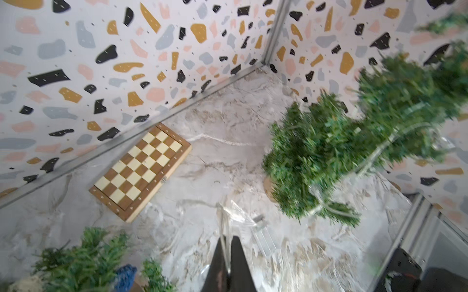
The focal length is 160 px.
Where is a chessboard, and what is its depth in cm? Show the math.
Pixel: (127, 187)
Endpoints: (124, 154), (160, 186)
Apparent span = √((160 - 124)² + (186 - 154)²) = 48 px
Physical span ≈ 12.8 cm
Depth = focal length · physical span / apparent span = 160 · 12.8 / 48 = 42.7 cm
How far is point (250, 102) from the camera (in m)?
0.61
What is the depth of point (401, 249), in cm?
46.2
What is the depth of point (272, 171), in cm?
27.7
